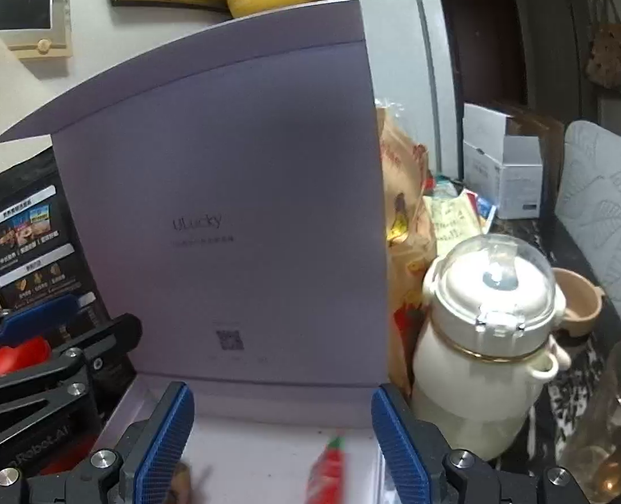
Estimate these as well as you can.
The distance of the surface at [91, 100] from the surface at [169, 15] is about 69.3cm.
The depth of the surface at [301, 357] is 23.9cm.
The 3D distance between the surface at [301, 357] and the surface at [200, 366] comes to 8.6cm.
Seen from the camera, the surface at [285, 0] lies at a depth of 68.8cm.
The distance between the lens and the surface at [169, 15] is 63.6cm.
